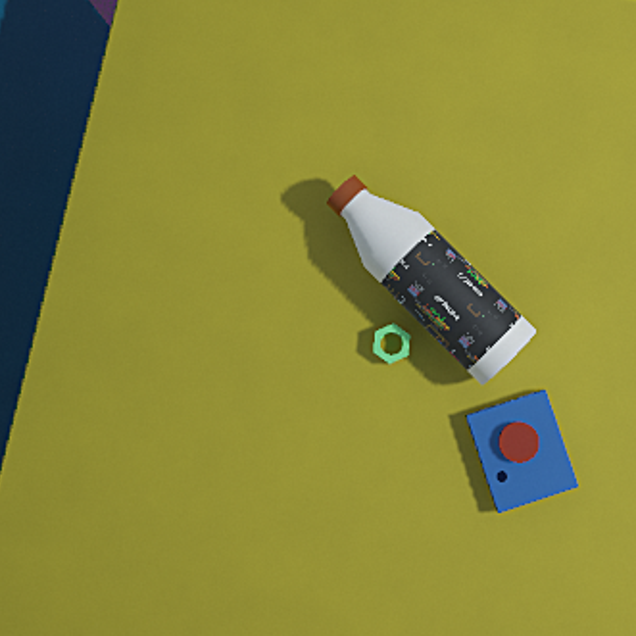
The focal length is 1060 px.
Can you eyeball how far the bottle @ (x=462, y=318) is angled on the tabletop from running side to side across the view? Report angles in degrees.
46
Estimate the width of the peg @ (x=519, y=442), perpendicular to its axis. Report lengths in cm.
2.9
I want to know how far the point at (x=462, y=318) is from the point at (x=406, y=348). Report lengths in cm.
6.0
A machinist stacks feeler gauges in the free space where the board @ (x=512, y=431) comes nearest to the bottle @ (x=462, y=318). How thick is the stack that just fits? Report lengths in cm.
1.9
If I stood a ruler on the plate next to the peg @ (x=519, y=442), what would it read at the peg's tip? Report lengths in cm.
0.7
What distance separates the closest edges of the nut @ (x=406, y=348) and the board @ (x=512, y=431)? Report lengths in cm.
6.1
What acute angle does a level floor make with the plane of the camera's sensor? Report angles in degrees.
5
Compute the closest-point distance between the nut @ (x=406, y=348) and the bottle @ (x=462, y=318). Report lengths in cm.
1.3
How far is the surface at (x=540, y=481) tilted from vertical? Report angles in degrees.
90
